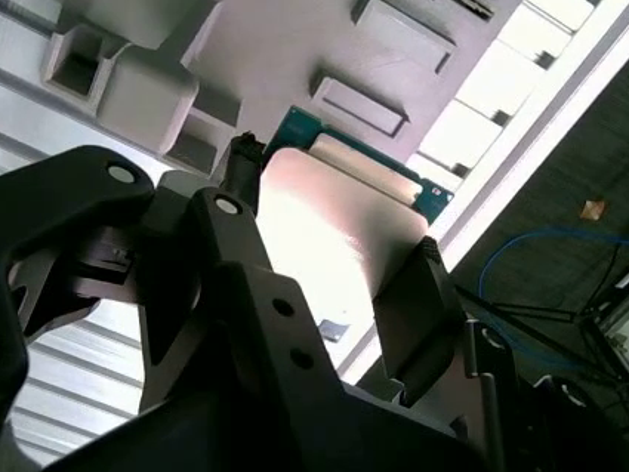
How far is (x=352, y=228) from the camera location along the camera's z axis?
161 millimetres

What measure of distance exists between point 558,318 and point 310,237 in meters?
1.437

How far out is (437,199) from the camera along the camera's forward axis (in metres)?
0.176

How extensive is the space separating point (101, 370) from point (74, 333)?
0.042 meters

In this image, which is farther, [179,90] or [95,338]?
[95,338]

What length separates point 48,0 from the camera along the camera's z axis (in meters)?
0.314

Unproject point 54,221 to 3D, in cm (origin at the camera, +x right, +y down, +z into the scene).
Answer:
(-4.1, -0.2, 9.0)

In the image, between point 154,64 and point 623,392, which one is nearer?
point 154,64

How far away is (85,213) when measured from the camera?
0.318 feet

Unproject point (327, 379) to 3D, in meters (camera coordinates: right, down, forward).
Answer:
(0.002, 0.020, 0.082)

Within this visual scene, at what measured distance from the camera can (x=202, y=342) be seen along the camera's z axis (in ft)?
0.308

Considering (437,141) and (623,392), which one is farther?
(623,392)

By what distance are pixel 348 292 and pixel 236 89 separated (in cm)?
21.5

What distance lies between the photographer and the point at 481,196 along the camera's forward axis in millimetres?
392

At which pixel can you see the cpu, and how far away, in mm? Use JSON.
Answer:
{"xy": [323, 233], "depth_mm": 160}

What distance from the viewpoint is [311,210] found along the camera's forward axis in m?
0.158

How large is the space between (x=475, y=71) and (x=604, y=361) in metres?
1.129

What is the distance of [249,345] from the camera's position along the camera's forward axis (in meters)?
0.084
